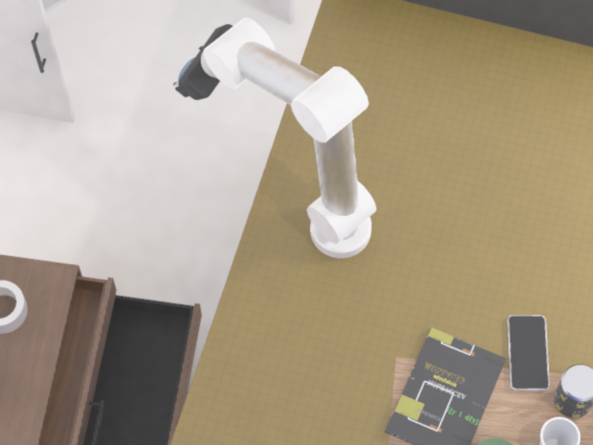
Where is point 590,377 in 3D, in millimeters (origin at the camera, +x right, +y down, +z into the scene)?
(551, 291, 2981)

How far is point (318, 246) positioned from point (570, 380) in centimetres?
57.4

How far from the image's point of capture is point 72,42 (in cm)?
437.4

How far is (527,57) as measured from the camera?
3.401 meters

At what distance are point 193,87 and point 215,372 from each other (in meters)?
0.558

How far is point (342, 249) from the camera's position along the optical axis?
3178 mm

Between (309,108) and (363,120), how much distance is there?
59.5 cm

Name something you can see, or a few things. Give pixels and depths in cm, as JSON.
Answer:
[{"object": "phone", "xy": [528, 353], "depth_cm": 311.0}]

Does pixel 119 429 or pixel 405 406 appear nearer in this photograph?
pixel 405 406

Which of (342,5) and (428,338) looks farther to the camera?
(342,5)

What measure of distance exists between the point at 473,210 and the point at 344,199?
0.343m

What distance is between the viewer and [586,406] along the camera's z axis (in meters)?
3.000

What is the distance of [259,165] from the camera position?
4210mm

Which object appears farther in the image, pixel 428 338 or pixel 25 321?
pixel 25 321

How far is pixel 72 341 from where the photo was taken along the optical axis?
3.624 meters

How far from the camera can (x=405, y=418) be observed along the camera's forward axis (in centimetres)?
305.3

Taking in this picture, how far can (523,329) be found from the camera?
3131 millimetres

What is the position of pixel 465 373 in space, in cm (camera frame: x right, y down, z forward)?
(32.8, 29.2, 309.1)
